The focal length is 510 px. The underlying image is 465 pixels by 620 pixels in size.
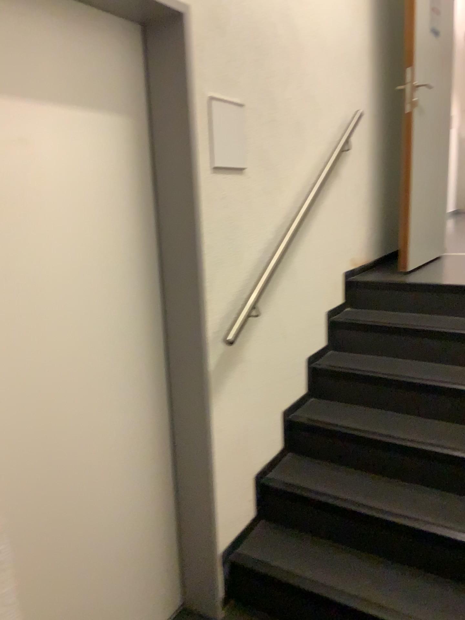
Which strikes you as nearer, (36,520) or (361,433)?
(36,520)

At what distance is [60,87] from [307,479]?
1667mm

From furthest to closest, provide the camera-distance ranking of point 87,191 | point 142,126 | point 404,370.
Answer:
point 404,370, point 142,126, point 87,191

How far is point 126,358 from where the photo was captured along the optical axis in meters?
1.59

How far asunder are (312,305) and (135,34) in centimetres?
147

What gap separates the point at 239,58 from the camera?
1785mm

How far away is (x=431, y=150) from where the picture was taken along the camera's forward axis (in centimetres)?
342

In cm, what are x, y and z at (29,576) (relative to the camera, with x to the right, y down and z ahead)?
(-52, 70, 131)

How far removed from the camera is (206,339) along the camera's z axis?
1.72m

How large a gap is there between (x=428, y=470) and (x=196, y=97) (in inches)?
63.3

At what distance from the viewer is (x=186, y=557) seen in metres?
1.86

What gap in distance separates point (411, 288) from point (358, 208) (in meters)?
0.60

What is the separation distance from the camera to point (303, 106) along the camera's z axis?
2279 millimetres

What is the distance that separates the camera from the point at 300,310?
2.42 meters

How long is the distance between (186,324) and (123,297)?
22cm

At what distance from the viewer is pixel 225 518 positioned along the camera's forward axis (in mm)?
1920

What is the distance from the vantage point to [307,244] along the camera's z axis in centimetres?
242

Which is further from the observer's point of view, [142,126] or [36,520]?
[142,126]

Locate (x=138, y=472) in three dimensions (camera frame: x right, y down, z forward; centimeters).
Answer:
(-30, 55, 167)

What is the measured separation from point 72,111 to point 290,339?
1.38 metres

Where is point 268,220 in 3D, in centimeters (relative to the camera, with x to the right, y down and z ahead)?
(15, -33, 206)

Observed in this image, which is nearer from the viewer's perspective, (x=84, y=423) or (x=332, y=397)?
(x=84, y=423)

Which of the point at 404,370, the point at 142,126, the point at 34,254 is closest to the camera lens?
the point at 34,254
